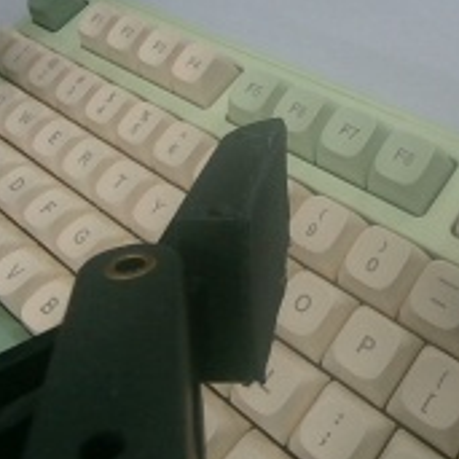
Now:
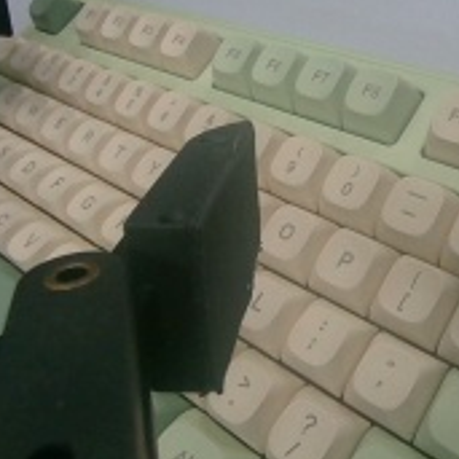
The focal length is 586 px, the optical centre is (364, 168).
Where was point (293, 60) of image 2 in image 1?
[321, 107]
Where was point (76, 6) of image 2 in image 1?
[80, 5]
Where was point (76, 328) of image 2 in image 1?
on the gripper
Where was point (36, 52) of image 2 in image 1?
[33, 51]
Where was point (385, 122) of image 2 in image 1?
[416, 192]
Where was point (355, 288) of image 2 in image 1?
[376, 379]
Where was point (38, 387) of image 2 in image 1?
on the gripper
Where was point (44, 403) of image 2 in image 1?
on the gripper
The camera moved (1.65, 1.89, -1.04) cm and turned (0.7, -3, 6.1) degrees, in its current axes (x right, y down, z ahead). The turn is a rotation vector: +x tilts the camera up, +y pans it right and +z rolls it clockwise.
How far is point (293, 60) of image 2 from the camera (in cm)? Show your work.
In image 1: (321, 107)
Lens distortion: small
Corrected for the turn = (321, 107) rotated by (-0.7, 3, -6.1) degrees = (346, 118)
Disparity in y = 118 - 60 = 58 px
Pixels from centre = 118 - 168 = -50 px
Depth = (focal length * move down - pixels from centre * move ahead) / disparity = (586 * 1.89 - (-50) * (-1.04)) / 58 = (1107.54 - 52) / 58 = 1055.54 / 58 = 18.2 cm
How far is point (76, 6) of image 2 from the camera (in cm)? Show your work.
In image 1: (80, 5)
Lens distortion: small
Corrected for the turn = (80, 5) rotated by (-0.7, 3, -6.1) degrees = (103, 45)
Disparity in y = 45 - 6 = 39 px
Pixels from centre = 45 - 168 = -123 px
Depth = (focal length * move down - pixels from centre * move ahead) / disparity = (586 * 1.89 - (-123) * (-1.04)) / 39 = (1107.54 - 127.92) / 39 = 979.62 / 39 = 25.1 cm
